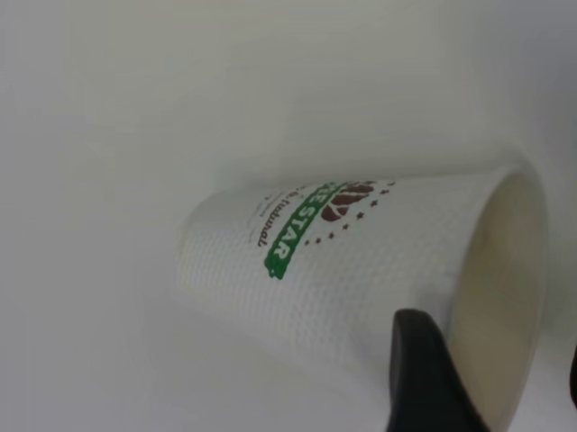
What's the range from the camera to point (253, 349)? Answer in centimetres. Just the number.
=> 31.1
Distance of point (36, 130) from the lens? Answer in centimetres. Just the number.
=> 36.1
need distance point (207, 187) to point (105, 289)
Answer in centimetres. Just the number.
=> 11.4
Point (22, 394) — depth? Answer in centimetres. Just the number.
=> 42.4
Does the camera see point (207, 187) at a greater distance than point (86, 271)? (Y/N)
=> N.
